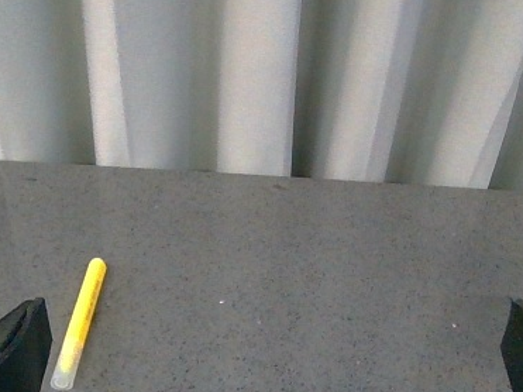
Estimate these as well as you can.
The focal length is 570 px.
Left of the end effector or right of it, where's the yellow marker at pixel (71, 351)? Left!
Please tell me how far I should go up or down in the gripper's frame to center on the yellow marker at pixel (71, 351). 9.0 in down.
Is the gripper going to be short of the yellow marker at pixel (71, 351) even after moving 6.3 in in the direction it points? Yes.
